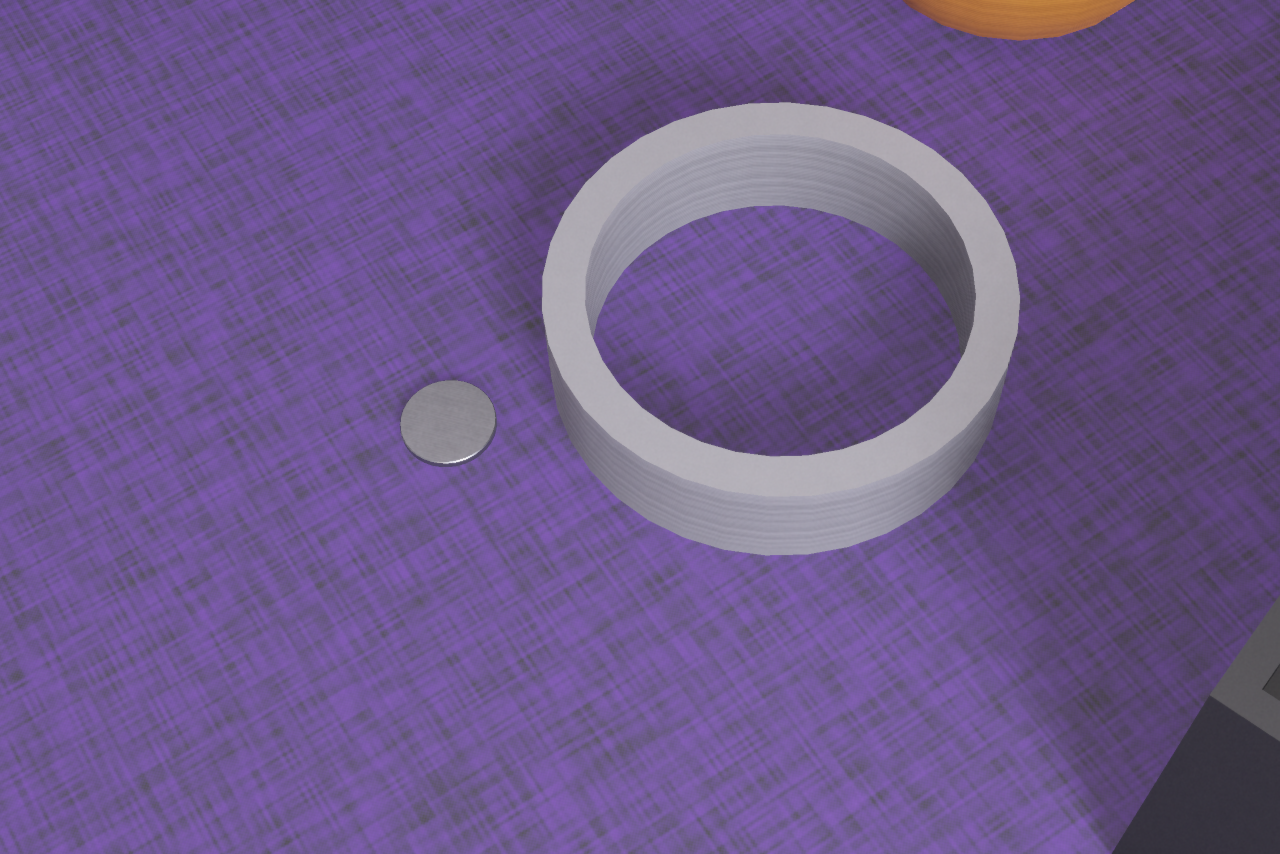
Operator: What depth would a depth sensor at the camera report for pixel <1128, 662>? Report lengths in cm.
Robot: Approx. 34.4cm
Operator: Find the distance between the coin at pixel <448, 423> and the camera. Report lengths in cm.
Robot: Approx. 37.2cm
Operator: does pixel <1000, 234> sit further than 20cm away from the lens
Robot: Yes
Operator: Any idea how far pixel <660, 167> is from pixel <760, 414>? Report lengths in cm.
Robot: Approx. 5.4cm
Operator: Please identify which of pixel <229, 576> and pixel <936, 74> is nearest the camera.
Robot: Pixel <229, 576>
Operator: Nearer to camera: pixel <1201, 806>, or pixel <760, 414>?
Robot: Pixel <1201, 806>
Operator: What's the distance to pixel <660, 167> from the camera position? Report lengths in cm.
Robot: Approx. 37.6cm
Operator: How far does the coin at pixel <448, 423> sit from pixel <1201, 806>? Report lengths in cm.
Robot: Approx. 16.3cm
